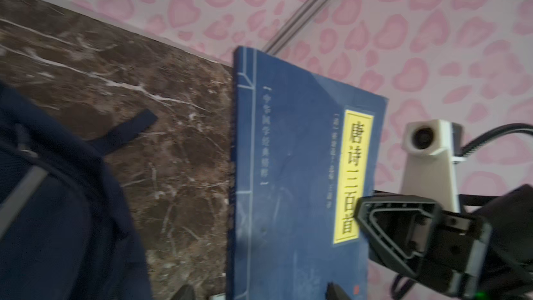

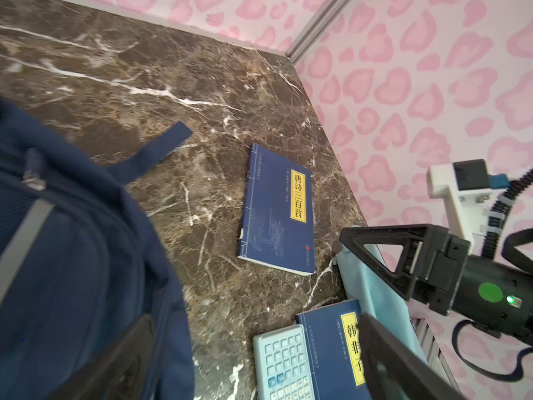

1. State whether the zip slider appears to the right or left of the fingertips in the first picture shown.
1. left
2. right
1
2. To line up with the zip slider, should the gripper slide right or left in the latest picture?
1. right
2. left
2
